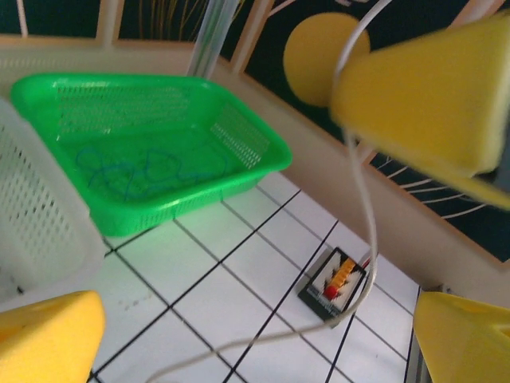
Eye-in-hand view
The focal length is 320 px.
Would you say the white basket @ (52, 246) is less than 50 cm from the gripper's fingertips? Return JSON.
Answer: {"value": true}
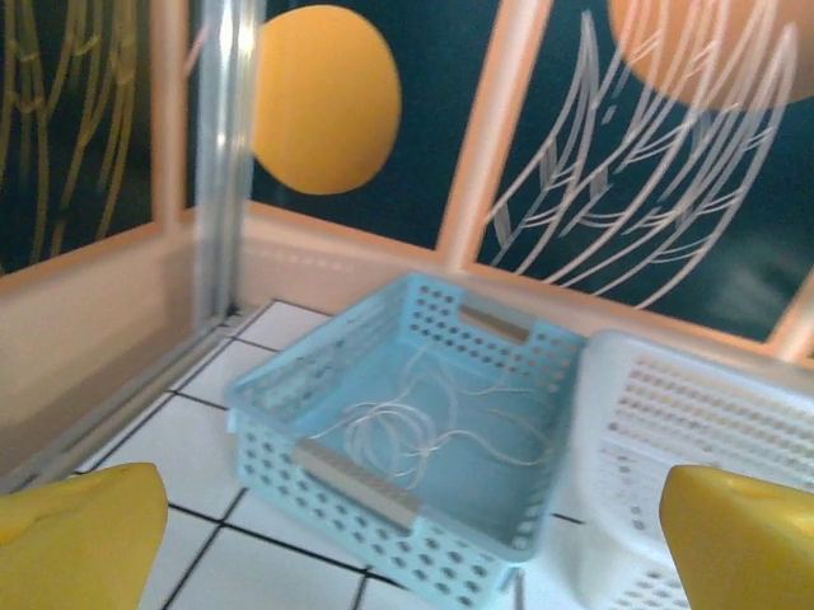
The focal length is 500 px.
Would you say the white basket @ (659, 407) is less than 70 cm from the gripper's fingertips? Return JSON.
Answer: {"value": true}
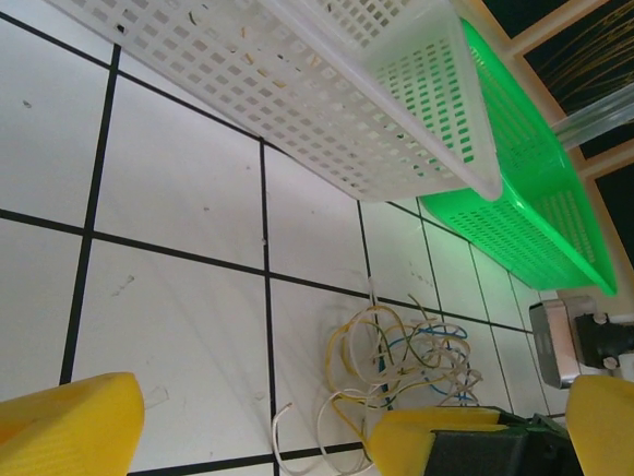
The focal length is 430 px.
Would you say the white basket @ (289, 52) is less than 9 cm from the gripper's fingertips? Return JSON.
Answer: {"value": false}
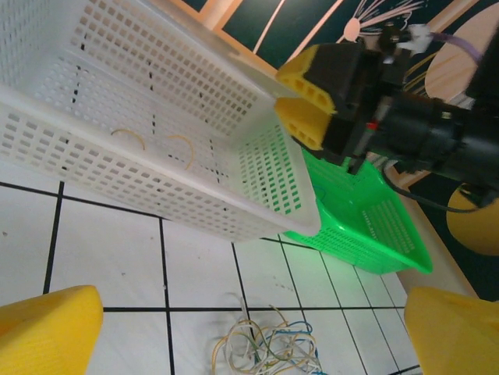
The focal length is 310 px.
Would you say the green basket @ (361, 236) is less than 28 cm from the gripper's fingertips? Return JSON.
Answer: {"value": false}
